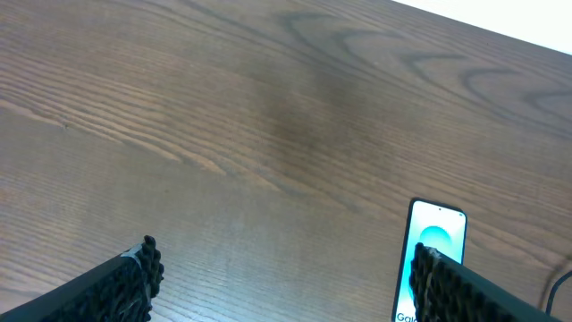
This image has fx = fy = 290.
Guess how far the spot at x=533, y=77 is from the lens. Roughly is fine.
18in

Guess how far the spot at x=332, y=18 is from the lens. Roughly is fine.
18in

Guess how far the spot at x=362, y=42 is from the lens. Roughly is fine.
18in

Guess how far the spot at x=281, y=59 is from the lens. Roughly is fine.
17in

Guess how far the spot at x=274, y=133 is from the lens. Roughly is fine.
15in

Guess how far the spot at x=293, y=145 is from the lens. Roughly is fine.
15in

